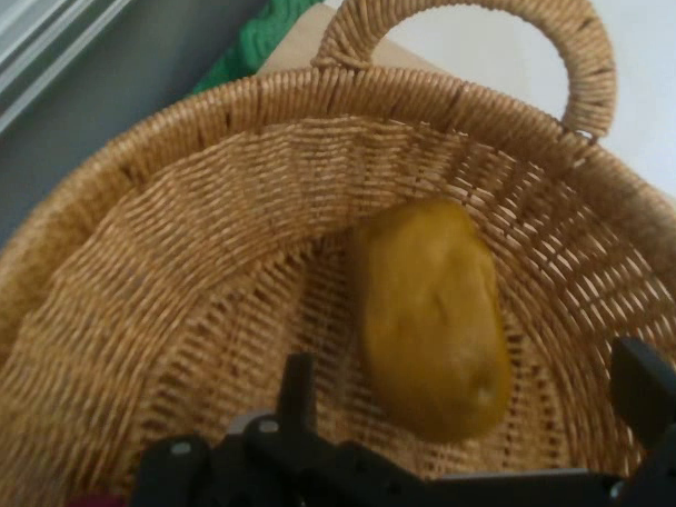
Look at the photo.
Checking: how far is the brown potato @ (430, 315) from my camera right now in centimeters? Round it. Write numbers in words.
Twenty-five centimetres.
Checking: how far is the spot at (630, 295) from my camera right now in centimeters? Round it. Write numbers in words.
Twenty-seven centimetres.
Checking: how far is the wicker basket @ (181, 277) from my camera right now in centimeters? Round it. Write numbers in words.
Twenty-seven centimetres.
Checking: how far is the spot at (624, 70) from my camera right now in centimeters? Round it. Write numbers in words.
Thirty-eight centimetres.
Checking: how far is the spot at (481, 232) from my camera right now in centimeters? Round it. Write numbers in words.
Thirty centimetres.
